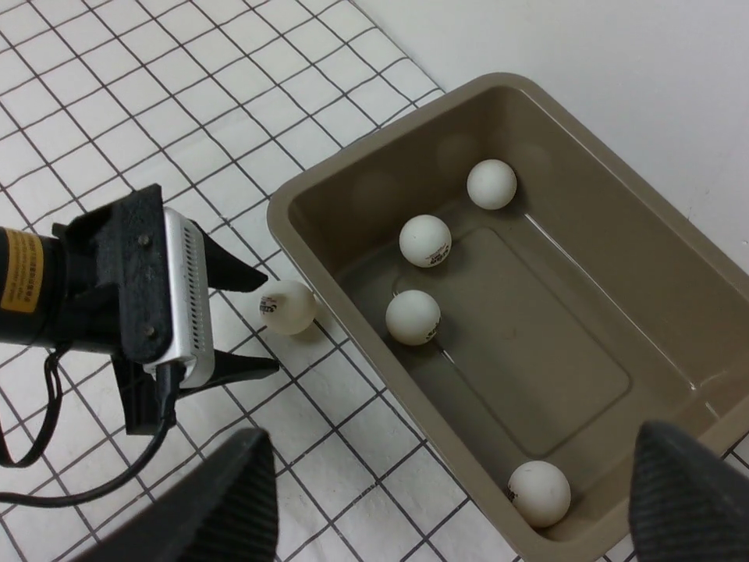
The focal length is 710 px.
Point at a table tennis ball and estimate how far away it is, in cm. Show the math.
Location: (425, 240)
Edges: (399, 241), (452, 241)
Size in the image = 452 - 399 = 53 px
Real size ≈ 4.1 cm
Distance from the camera = focal length · real size / size in the image = 710 · 4.1 / 53 = 54.9 cm
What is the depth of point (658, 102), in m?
0.456
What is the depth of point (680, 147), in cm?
46.1
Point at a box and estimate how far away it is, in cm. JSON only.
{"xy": [644, 258], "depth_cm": 50.8}
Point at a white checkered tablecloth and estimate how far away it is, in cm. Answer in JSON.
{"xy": [35, 94], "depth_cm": 63.7}
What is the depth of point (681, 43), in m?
0.418
